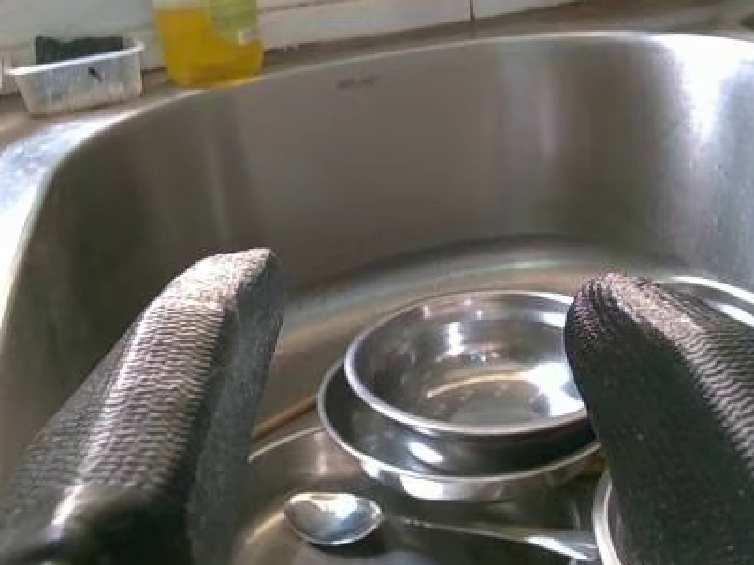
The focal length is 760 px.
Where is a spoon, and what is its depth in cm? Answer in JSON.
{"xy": [339, 517], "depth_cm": 38.0}
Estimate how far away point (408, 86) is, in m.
0.570
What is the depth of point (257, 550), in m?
0.373
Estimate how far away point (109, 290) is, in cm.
41.0
